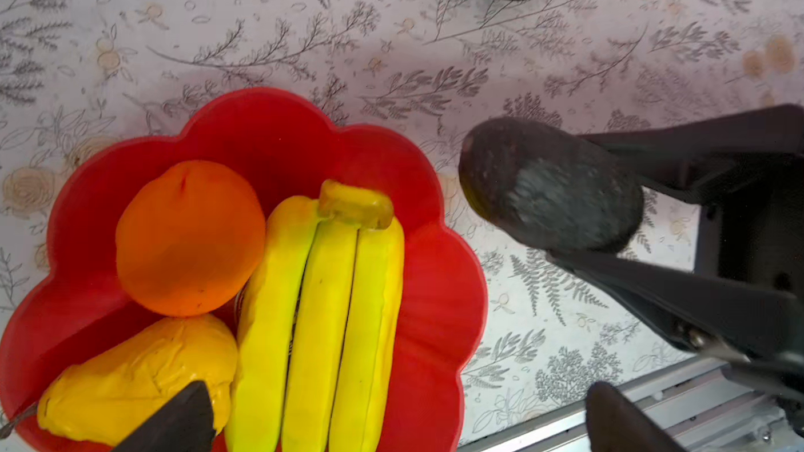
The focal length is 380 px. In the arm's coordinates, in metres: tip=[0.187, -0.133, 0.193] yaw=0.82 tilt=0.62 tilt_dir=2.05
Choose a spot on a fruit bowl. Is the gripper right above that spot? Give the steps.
Fruit bowl: at (439, 287)
Spot straight below the gripper: (345, 297)
Gap right in the image ~ 0.061 m
Gap up in the image ~ 0.002 m
Image right, in the arm's axes = (cos(yaw), sin(yaw)) = (cos(0.82), sin(0.82)) = (0.682, 0.731)
Image up, in the arm's axes = (-sin(yaw), cos(yaw)) = (-0.731, 0.682)
Move = gap right * image right + gap up * image up = 0.061 * (0.682, 0.731) + 0.002 * (-0.731, 0.682) = (0.040, 0.046) m
Goal = tip + move = (0.187, -0.133) + (0.040, 0.046) = (0.227, -0.087) m
Distance to move = sqrt(0.040**2 + 0.046**2) = 0.061 m
Lined up (within 0.02 m)? 0.061 >= 0.02, so no
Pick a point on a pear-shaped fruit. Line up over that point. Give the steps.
Pear-shaped fruit: at (136, 381)
Spot straight below the gripper: (345, 297)
Gap right in the image ~ -0.101 m
Gap up in the image ~ -0.030 m
Image right, in the arm's axes = (cos(yaw), sin(yaw)) = (cos(0.82), sin(0.82)) = (0.682, 0.731)
Image up, in the arm's axes = (-sin(yaw), cos(yaw)) = (-0.731, 0.682)
Move = gap right * image right + gap up * image up = -0.101 * (0.682, 0.731) + (-0.030) * (-0.731, 0.682) = (-0.047, -0.094) m
Goal = tip + move = (0.187, -0.133) + (-0.047, -0.094) = (0.140, -0.227) m
Distance to move = sqrt((-0.047)**2 + (-0.094)**2) = 0.105 m
Lined up before moving (within 0.02 m)? 0.105 >= 0.02, so no
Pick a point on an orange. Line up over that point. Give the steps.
Orange: at (189, 239)
Spot straight below the gripper: (345, 297)
Gap right in the image ~ -0.081 m
Gap up in the image ~ 0.033 m
Image right, in the arm's axes = (cos(yaw), sin(yaw)) = (cos(0.82), sin(0.82)) = (0.682, 0.731)
Image up, in the arm's axes = (-sin(yaw), cos(yaw)) = (-0.731, 0.682)
Move = gap right * image right + gap up * image up = -0.081 * (0.682, 0.731) + 0.033 * (-0.731, 0.682) = (-0.079, -0.037) m
Goal = tip + move = (0.187, -0.133) + (-0.079, -0.037) = (0.108, -0.170) m
Distance to move = sqrt((-0.079)**2 + (-0.037)**2) = 0.087 m
Lined up before moving (within 0.02 m)? 0.087 >= 0.02, so no
